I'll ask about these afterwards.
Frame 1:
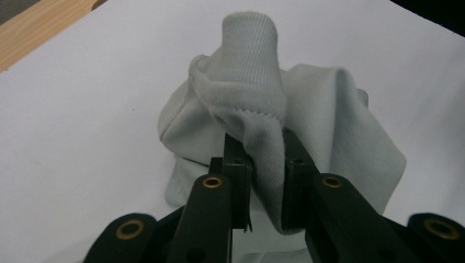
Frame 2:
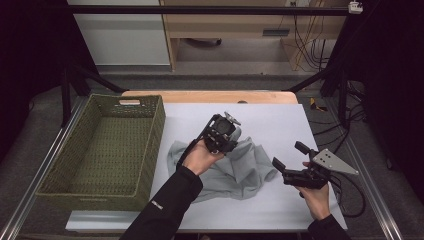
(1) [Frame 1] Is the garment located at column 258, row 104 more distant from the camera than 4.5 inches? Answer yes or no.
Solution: No.
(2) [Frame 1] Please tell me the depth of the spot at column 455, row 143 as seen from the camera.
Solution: 9.6 inches.
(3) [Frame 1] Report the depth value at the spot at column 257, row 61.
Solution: 3.1 inches.
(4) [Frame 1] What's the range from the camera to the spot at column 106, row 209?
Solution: 8.6 inches.
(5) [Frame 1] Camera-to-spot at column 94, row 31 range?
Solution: 11.5 inches.
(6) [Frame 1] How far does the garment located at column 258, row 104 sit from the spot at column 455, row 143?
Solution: 10.9 inches.
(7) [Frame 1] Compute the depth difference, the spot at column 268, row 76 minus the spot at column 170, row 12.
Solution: -8.9 inches.
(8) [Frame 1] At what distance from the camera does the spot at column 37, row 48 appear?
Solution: 11.1 inches.
